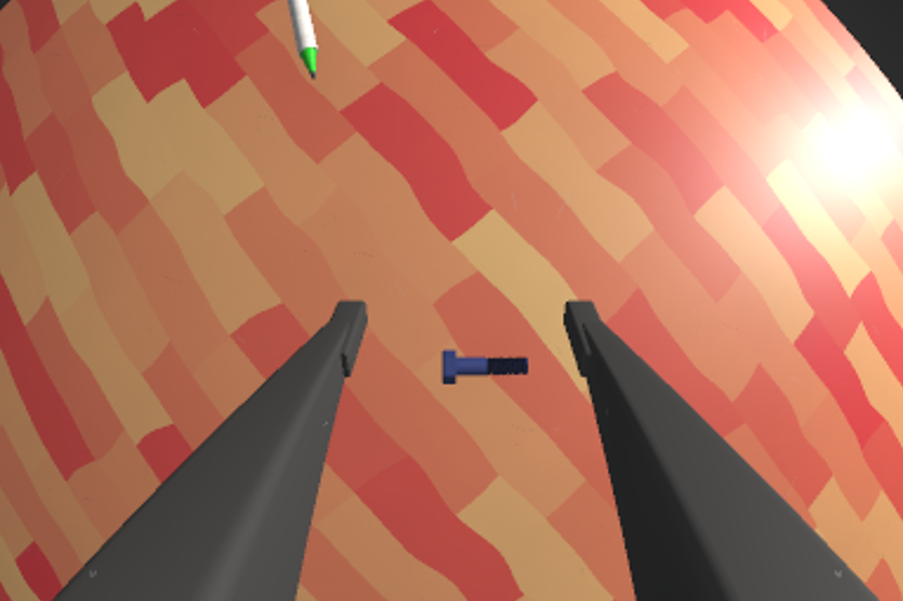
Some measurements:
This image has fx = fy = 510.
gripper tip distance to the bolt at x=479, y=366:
3 in.
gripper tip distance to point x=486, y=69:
6 in.
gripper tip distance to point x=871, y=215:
11 in.
